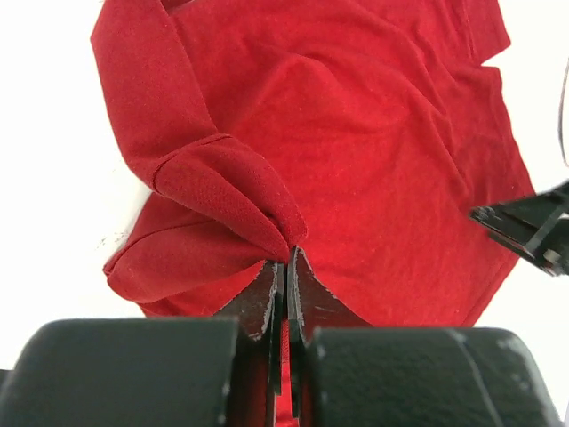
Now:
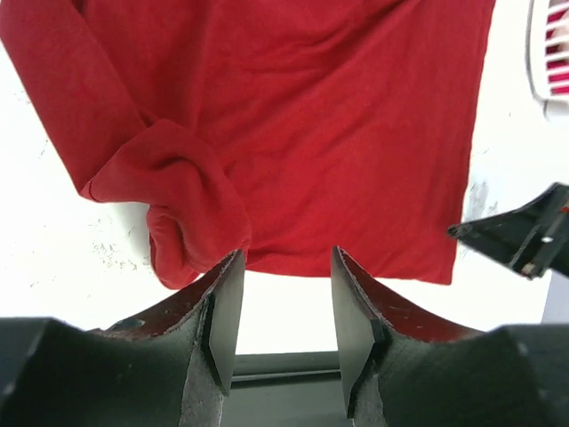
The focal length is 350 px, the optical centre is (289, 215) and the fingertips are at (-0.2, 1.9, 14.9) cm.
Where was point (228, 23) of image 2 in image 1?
[285, 84]
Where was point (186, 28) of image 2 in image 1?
[248, 77]
